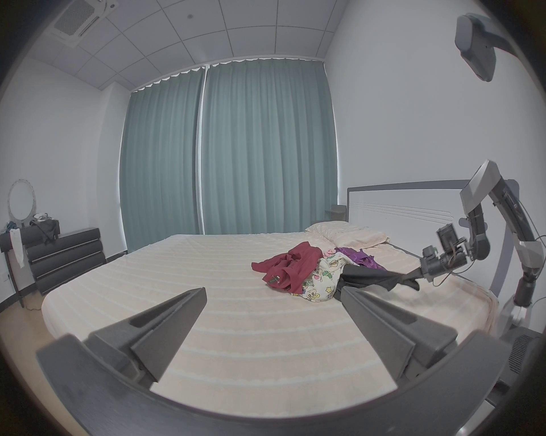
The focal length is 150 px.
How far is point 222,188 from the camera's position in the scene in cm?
177.3

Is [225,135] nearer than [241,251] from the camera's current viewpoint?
No

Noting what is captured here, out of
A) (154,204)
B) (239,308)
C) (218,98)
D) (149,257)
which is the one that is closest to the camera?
(239,308)

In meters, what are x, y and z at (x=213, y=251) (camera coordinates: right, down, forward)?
(-0.430, 0.251, 1.018)

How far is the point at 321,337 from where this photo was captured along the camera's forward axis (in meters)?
0.32

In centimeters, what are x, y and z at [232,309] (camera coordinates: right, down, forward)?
(-13.7, 31.6, 44.4)

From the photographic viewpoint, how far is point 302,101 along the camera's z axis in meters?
1.64

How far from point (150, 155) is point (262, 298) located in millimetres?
2411

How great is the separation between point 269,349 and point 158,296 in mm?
496

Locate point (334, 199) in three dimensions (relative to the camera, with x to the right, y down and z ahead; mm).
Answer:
(822, -234, 1852)

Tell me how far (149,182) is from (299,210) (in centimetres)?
215.9

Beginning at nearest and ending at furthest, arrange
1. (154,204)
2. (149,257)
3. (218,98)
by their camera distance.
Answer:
(149,257), (218,98), (154,204)

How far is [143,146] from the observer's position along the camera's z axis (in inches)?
64.32

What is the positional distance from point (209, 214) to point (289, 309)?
5.439 ft

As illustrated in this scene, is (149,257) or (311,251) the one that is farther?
(149,257)

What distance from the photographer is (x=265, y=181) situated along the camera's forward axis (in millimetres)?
1776

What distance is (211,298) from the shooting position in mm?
502

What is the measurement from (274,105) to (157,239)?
2.50 m

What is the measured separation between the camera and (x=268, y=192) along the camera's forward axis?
70.63 inches

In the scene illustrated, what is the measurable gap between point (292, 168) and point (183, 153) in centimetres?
145.6

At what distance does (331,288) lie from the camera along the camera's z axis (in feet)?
1.55

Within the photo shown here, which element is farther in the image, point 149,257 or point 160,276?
point 149,257

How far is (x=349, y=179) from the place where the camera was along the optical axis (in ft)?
4.93
